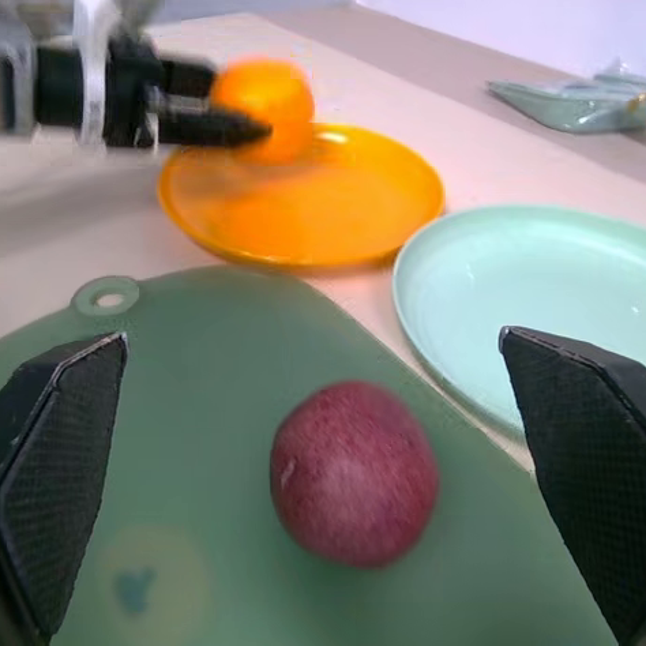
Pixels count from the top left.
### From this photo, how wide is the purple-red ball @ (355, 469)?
about 2.2 in

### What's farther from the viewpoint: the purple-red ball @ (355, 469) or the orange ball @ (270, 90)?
the orange ball

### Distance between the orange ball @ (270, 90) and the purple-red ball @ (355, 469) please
about 11.0 in

